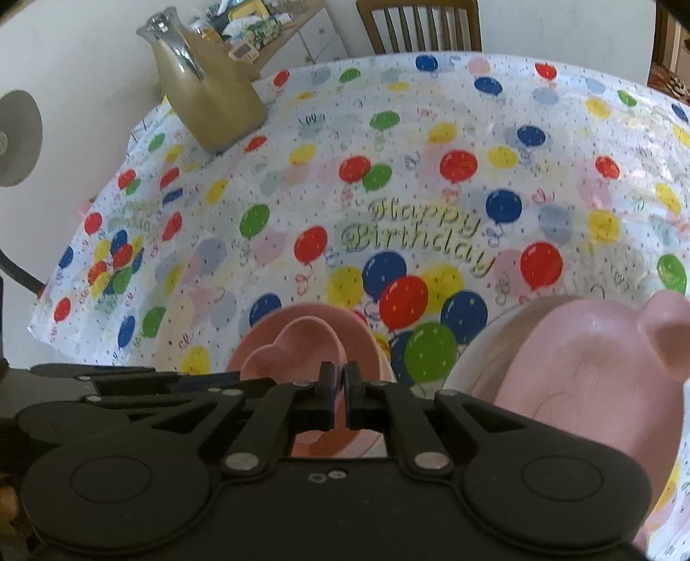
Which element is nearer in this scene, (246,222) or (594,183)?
(594,183)

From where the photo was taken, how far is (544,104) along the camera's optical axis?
335 mm

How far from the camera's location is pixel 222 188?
1.466 ft

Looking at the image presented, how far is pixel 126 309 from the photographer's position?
1.412ft

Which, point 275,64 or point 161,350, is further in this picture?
point 275,64

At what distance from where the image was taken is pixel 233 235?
40.5cm

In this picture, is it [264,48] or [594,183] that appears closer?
[594,183]

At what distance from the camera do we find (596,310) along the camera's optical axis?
0.18 metres

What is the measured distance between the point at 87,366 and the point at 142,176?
53.5cm

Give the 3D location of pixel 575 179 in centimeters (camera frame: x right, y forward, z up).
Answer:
(27.0, 27.6, 13.0)

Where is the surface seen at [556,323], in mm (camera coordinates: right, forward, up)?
(159, 195, -22)

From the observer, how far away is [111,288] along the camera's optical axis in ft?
1.48

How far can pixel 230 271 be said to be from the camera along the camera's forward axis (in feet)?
1.25

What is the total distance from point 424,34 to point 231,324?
121.6 cm

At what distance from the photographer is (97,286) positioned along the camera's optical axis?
17.91 inches

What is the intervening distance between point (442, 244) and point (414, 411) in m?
0.25

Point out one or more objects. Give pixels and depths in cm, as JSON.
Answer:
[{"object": "bear-eared pink bowl", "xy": [604, 367], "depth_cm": 18.0}]

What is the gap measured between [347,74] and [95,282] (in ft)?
1.97
